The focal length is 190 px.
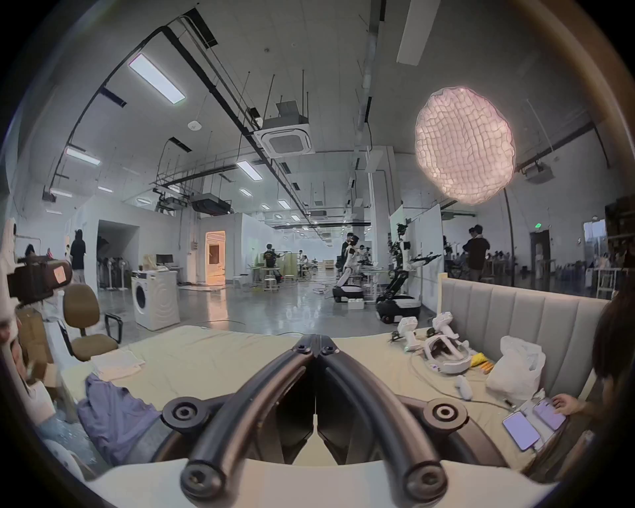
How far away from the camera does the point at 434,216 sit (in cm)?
265.7

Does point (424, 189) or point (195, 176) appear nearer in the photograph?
point (195, 176)

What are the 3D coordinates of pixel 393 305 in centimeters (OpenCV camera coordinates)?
(112.9, 75.8, 257.7)

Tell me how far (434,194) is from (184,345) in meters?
8.798

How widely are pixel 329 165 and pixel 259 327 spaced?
698.6cm

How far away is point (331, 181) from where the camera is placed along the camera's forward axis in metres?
8.135

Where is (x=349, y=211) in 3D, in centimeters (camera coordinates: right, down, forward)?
(140.0, -188.2, 797.2)

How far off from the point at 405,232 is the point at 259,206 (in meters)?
6.794

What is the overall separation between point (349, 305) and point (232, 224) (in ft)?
19.013

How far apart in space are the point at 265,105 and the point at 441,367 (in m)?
6.033

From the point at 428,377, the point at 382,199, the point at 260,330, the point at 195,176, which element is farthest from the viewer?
the point at 382,199

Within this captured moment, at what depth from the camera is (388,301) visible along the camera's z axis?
266.6cm

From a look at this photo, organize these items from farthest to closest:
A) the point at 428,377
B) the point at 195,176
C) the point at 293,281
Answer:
1. the point at 293,281
2. the point at 195,176
3. the point at 428,377

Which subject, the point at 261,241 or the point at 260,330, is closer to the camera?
the point at 260,330

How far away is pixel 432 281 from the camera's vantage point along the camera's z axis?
9.329 feet

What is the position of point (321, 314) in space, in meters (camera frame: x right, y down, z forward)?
(0.068, 1.123, 3.378)

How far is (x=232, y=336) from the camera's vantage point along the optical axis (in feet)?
3.677

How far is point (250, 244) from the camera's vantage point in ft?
23.996

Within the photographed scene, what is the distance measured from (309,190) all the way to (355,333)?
23.924 ft

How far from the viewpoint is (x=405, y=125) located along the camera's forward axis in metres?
4.716

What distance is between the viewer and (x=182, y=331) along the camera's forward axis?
1065 millimetres

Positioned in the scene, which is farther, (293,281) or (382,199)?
(293,281)

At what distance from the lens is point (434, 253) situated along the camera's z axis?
2.647m
